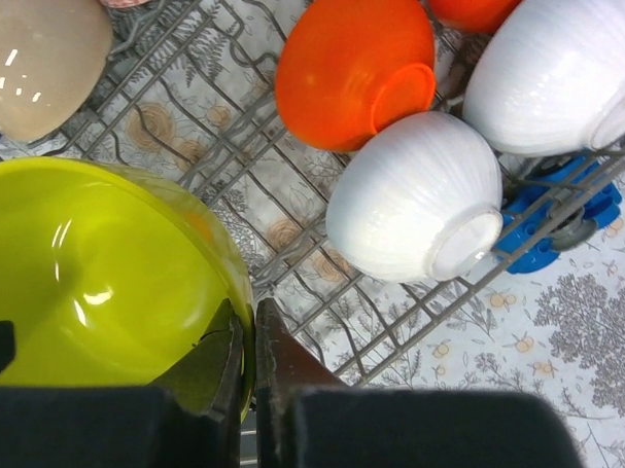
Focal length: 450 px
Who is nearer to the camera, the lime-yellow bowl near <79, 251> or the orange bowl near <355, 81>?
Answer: the lime-yellow bowl
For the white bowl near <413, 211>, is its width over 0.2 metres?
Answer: no
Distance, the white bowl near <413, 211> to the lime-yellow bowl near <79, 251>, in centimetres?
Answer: approx. 17.9 centimetres
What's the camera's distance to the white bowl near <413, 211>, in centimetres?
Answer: approx. 25.3 centimetres
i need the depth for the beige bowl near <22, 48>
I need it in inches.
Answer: approx. 10.3 inches
